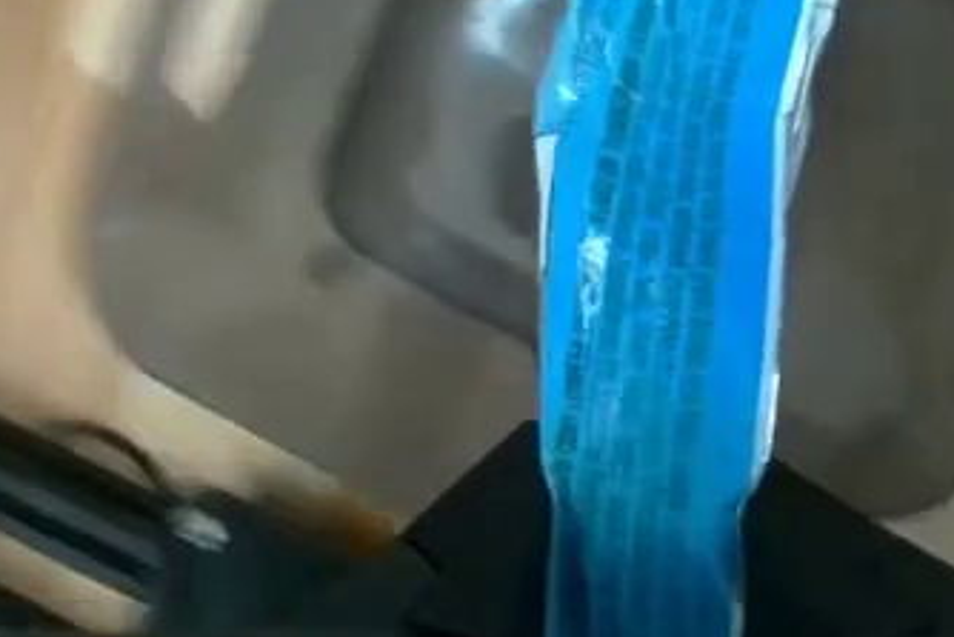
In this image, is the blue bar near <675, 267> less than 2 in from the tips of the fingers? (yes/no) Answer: Yes
